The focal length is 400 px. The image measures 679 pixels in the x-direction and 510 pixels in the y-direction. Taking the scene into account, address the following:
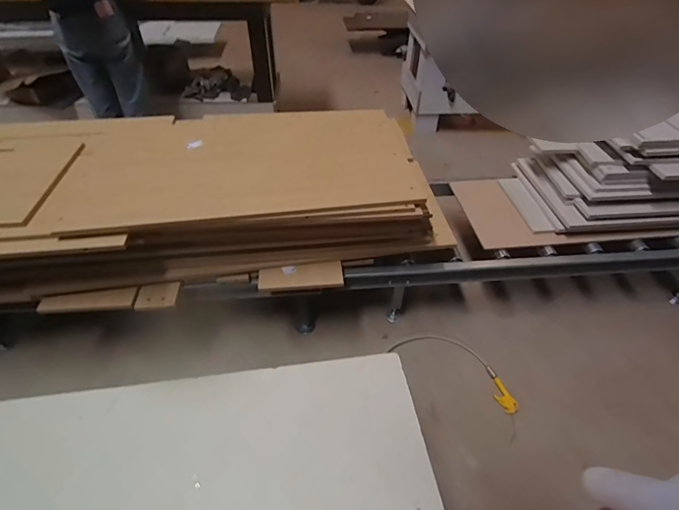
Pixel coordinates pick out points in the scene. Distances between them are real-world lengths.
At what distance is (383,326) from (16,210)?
133.0 cm

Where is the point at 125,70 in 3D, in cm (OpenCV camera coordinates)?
(-114.9, -98.5, 215.1)

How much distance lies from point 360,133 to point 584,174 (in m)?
0.95

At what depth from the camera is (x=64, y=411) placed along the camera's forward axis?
64.3 centimetres

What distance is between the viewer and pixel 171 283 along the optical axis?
1.38m

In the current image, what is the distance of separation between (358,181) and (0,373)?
147.2 centimetres

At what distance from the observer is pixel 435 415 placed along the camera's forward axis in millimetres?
1445

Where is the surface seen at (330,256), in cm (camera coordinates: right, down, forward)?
(-3.3, 0.5, 145.8)

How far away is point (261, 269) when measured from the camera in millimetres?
1417

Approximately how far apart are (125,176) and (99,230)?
30.3cm

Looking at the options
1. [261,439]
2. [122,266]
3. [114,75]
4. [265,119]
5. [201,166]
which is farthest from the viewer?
[114,75]

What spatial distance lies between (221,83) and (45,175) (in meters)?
1.55

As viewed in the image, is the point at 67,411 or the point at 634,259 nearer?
the point at 67,411

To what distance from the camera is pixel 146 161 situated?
1.49 meters

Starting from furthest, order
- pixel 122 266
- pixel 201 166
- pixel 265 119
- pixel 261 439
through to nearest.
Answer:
pixel 265 119 > pixel 201 166 > pixel 122 266 > pixel 261 439

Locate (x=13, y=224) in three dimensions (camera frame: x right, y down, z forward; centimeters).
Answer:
(-94.6, -8.8, 116.4)

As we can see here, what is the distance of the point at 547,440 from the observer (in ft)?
4.65

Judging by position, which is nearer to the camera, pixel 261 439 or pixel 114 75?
pixel 261 439

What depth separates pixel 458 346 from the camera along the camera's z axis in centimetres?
161.3

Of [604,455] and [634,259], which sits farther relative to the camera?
[634,259]

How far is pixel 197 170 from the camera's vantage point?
1513mm

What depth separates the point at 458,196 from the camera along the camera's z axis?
1.84 m

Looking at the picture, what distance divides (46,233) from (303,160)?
877 millimetres
